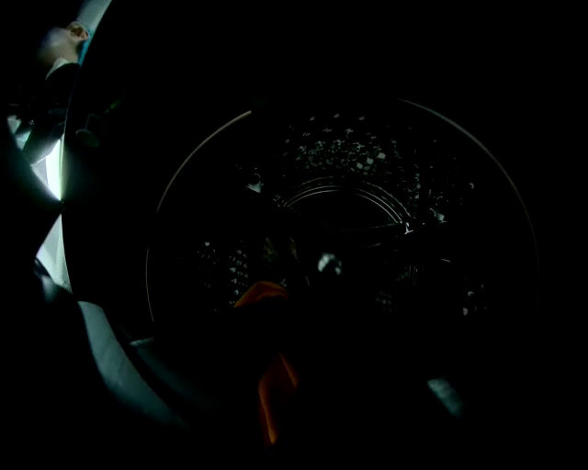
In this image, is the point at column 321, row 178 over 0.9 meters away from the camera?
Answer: Nope.
